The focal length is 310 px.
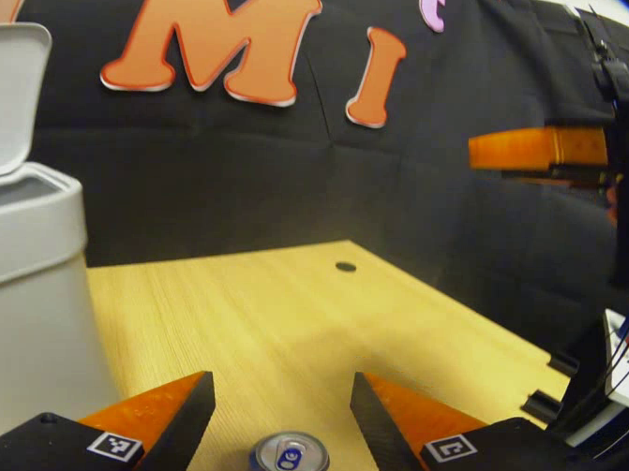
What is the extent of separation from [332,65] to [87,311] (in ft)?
2.193

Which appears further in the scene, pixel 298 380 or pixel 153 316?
pixel 153 316

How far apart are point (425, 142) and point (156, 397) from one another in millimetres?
1032

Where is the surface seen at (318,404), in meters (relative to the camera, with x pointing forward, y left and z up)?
(0.355, -0.012, -0.263)

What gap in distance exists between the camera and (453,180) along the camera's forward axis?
997 millimetres

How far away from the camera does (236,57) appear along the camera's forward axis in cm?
43.7

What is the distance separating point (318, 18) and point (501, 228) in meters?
0.937

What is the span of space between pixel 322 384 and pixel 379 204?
26.78 inches

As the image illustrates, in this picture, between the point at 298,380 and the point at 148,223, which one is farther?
the point at 148,223

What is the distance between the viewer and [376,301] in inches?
25.74

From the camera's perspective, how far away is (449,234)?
3.604 feet

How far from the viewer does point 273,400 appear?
0.348 m

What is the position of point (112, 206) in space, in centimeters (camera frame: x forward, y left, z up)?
(46.5, 37.3, 6.4)

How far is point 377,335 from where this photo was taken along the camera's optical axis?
0.534 m

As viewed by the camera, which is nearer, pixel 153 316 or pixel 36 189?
pixel 36 189

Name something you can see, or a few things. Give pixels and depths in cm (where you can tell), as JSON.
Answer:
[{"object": "pop can", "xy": [289, 457]}, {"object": "wooden desktop", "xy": [281, 315], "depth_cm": 54.6}]

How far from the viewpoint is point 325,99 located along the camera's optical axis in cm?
60.8

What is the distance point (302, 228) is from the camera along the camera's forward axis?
796 millimetres
